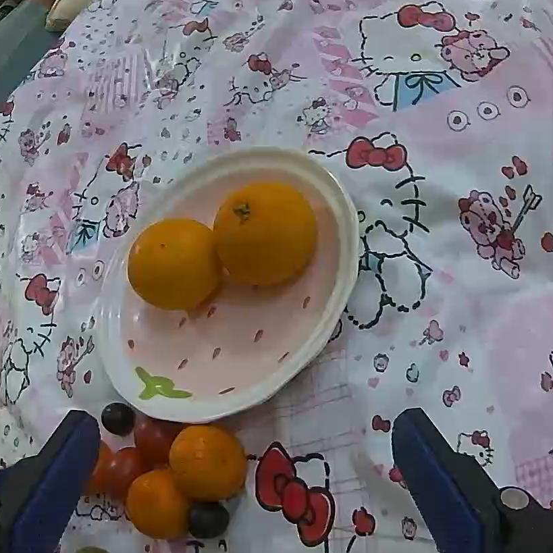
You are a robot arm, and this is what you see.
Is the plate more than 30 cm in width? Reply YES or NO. NO
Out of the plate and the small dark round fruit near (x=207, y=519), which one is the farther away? The plate
